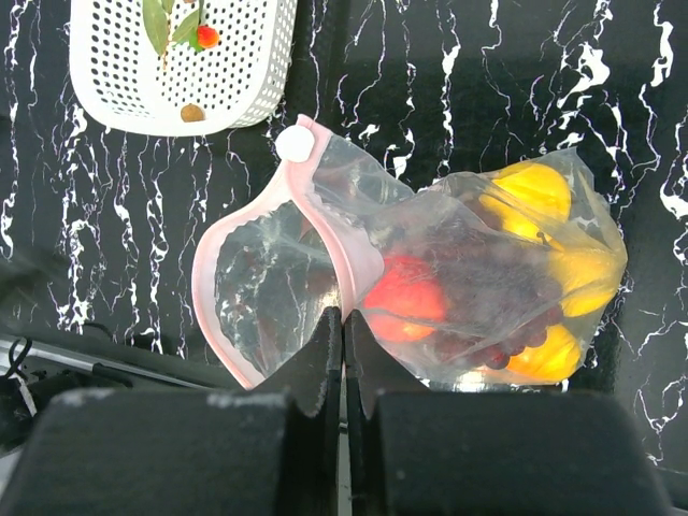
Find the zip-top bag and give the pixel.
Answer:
(268,278)

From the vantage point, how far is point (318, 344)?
0.108 m

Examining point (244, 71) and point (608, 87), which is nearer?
point (608, 87)

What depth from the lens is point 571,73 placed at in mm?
375

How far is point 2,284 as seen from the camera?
2.041 ft

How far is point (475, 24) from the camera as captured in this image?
397 mm

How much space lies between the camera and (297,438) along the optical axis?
44 mm

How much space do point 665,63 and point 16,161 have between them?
30.87 inches

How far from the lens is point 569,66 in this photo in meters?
0.375

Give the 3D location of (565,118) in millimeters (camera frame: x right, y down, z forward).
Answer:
(198, -131, 379)

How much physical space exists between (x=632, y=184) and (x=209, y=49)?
46.2cm

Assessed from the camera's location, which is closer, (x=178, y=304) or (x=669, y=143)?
(x=669, y=143)

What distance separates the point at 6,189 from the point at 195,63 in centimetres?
36.2

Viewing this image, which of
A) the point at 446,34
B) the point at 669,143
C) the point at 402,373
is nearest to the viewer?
the point at 402,373

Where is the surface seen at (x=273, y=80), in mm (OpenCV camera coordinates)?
(-73, -178, 410)

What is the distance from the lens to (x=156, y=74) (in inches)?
19.95

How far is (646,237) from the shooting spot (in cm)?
36.5

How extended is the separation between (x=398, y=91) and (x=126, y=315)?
0.440 metres

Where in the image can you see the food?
(403, 302)

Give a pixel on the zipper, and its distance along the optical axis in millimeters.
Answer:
[339,231], 157 millimeters
